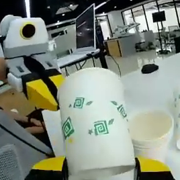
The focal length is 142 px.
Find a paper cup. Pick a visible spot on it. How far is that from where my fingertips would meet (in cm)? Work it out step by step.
Where the fingertips would meet: at (112, 147), depth: about 12.8 cm
Paper cup: at (94, 122), depth: about 11.0 cm
Ahead = object depth - fingertip depth = 11.0 - 12.8 = -1.8 cm
Right of the fingertips: about -1.6 cm
Down from the fingertips: about -2.9 cm
Straight-line distance = sqrt(ahead^2 + right^2 + down^2) = sqrt((-1.8)^2 + (-1.6)^2 + (-2.9)^2) = 3.8 cm
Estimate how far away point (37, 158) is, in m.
0.261
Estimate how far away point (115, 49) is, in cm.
502.6
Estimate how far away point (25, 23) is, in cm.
18.4
